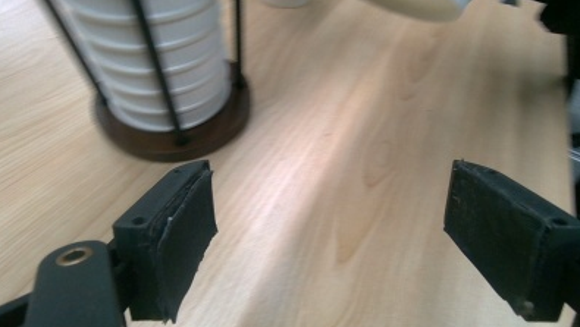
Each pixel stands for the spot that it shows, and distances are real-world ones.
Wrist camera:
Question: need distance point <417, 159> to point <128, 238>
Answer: Around 20.5 cm.

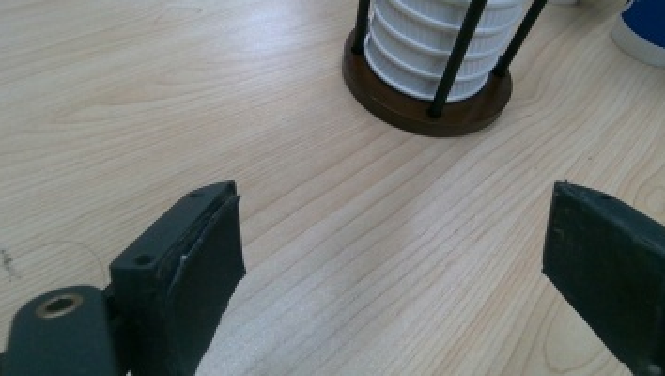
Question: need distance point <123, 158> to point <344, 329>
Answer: Around 13.1 cm.

